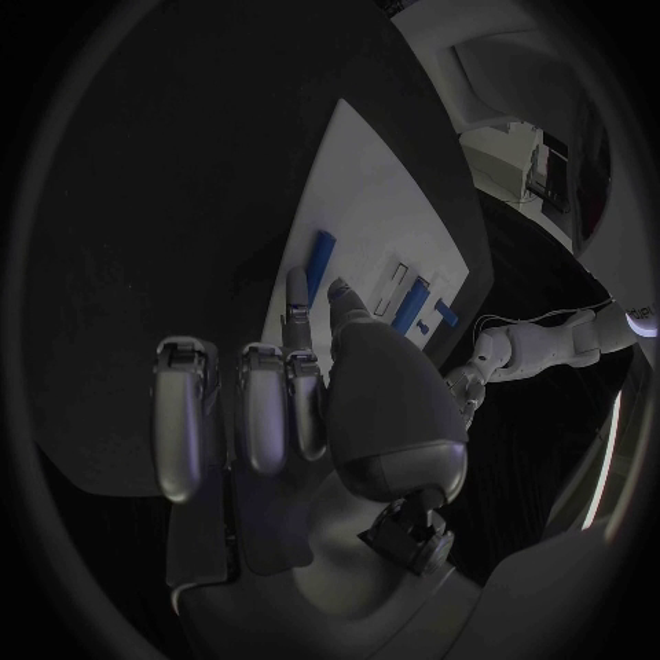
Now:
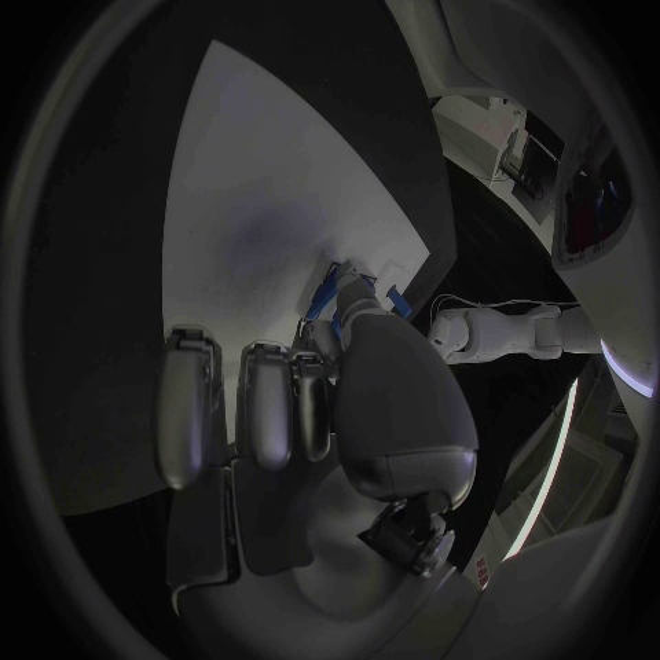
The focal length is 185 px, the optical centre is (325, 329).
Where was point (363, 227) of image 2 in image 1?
[417, 238]
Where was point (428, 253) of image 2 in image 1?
[468, 271]
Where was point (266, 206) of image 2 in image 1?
[356, 210]
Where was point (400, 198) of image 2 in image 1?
[443, 215]
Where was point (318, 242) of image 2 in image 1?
[386, 246]
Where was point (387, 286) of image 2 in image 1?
[435, 298]
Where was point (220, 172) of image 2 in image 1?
[332, 179]
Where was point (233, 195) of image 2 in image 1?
[337, 198]
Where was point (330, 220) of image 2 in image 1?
[395, 229]
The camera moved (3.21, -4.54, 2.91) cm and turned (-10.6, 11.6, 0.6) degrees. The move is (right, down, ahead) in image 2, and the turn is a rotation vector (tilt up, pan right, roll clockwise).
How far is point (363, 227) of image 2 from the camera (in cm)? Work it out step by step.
Same point in image 1: (417, 238)
Lens distortion: too large to triangulate
Estimated depth ≈ 15.8 cm
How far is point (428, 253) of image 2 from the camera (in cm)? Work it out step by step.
Same point in image 1: (468, 271)
Lens distortion: too large to triangulate
Estimated depth ≈ 32.1 cm
